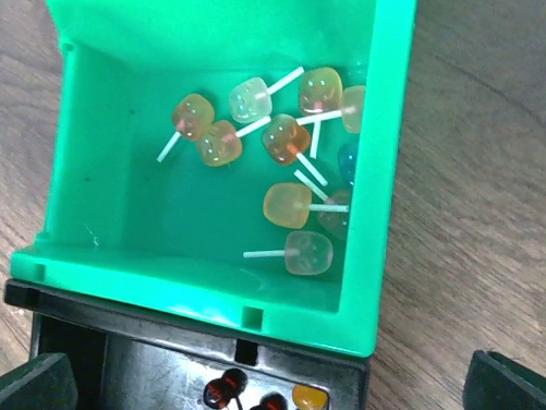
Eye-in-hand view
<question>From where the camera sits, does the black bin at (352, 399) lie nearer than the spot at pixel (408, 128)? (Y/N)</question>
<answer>Y</answer>
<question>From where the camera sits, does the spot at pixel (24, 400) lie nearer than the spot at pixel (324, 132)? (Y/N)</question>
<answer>Y</answer>
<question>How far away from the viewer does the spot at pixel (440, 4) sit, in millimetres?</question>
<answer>192 mm</answer>
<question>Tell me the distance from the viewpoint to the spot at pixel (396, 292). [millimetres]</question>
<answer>185 mm</answer>
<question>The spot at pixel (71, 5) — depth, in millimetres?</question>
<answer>172 mm</answer>
